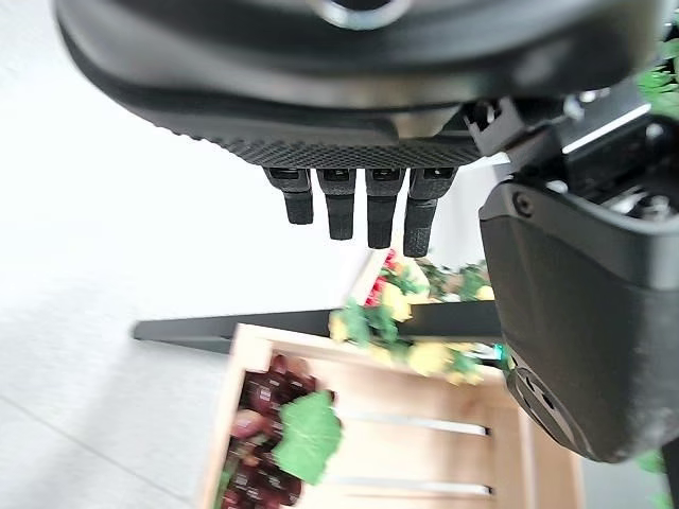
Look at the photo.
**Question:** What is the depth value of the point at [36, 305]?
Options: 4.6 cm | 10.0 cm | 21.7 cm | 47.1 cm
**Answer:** 47.1 cm

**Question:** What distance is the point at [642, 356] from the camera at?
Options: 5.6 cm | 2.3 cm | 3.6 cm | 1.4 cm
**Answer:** 5.6 cm

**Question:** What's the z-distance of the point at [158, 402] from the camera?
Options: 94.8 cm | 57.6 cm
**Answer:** 57.6 cm

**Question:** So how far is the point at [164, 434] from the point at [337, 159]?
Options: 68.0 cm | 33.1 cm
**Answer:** 68.0 cm

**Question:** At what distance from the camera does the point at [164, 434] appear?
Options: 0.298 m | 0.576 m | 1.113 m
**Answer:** 0.576 m

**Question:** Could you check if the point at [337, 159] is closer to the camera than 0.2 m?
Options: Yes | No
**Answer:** Yes

